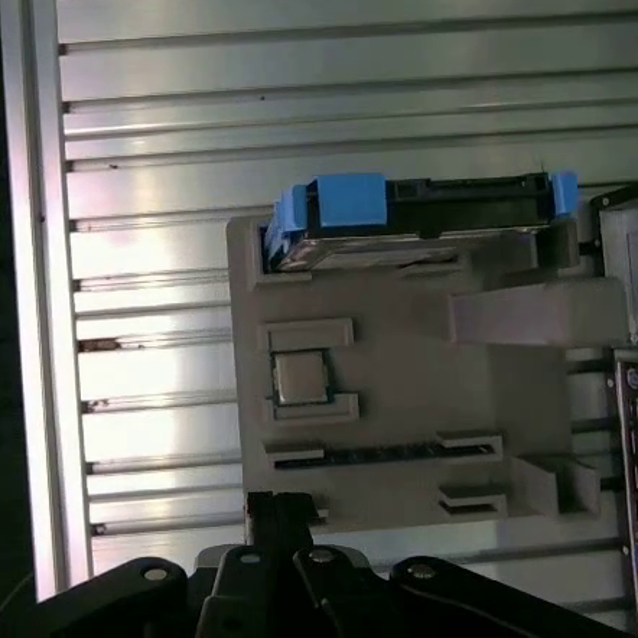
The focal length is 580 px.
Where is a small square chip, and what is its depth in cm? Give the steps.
Location: (298, 374)
Opposite edges: (274, 378), (326, 378)
Span in pixels = 326 - 274 = 52 px
Real span: about 3.3 cm
Depth = focal length * real span / span in pixels = 580 * 3.3 / 52 = 36.8 cm
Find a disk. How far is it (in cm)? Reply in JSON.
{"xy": [417, 214], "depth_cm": 22.6}
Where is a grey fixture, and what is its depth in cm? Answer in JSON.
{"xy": [401, 378], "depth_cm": 37.1}
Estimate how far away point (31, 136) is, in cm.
38.2
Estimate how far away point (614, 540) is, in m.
0.38
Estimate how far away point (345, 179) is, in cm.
22.2
